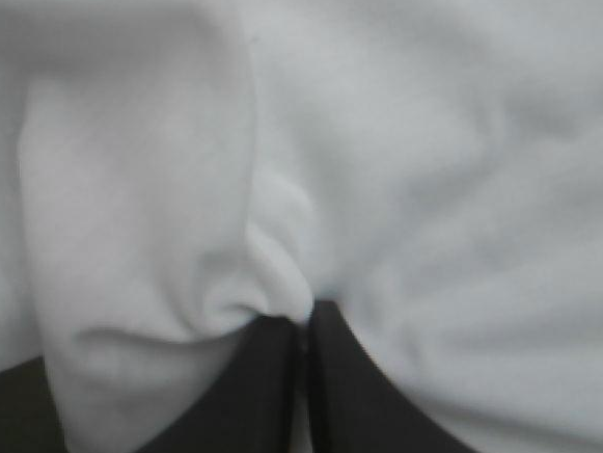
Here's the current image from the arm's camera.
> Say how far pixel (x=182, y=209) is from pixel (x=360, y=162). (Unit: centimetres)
4.0 cm.
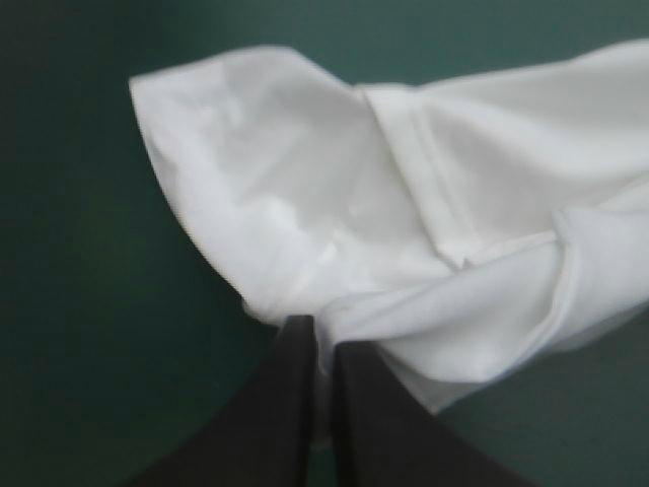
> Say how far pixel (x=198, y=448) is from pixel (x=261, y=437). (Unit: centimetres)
0.8 cm.
